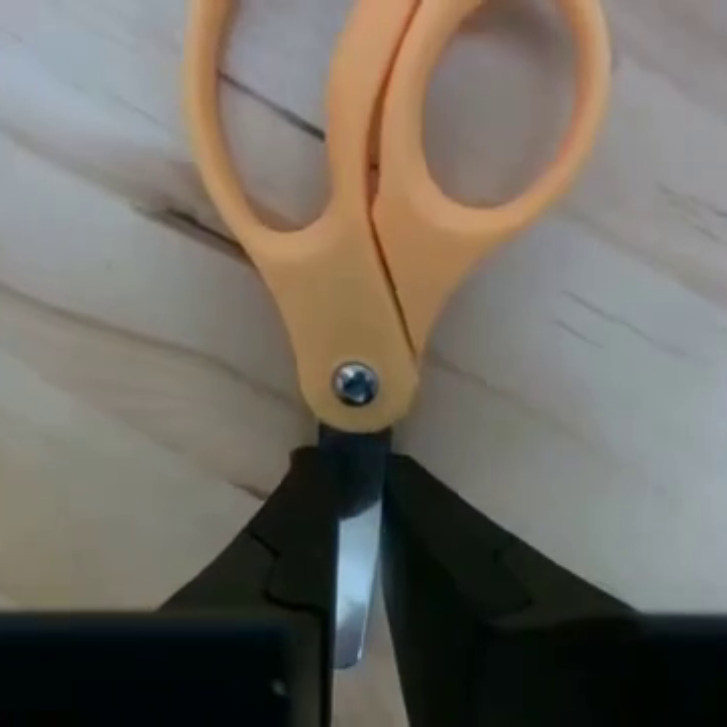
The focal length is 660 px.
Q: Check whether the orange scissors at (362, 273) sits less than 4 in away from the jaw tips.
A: yes
